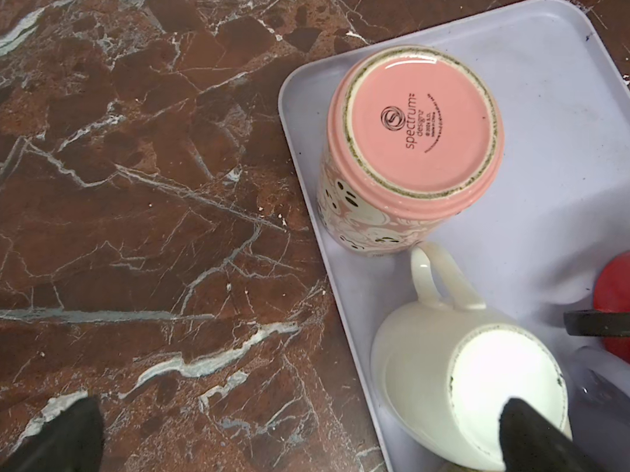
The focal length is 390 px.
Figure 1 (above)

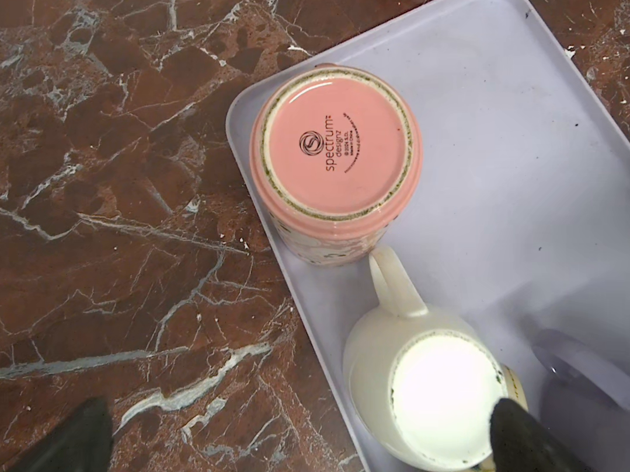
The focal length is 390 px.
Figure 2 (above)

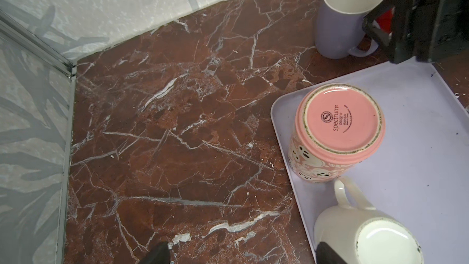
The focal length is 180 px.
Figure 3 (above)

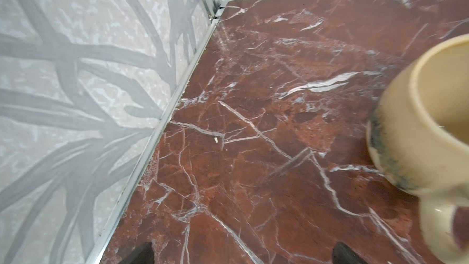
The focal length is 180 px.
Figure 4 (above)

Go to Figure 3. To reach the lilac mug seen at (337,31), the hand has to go right.
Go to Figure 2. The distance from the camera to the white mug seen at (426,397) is 0.174 meters.
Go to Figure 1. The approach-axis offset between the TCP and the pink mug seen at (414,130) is 0.122 meters.
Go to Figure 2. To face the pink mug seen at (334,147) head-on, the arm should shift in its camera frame up.
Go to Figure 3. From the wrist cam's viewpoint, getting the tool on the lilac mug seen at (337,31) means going up.
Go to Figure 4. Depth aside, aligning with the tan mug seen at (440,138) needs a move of 0.111 meters to the right and 0.050 meters up.
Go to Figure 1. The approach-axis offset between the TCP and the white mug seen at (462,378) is 0.058 meters.
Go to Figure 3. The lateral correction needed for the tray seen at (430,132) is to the right.
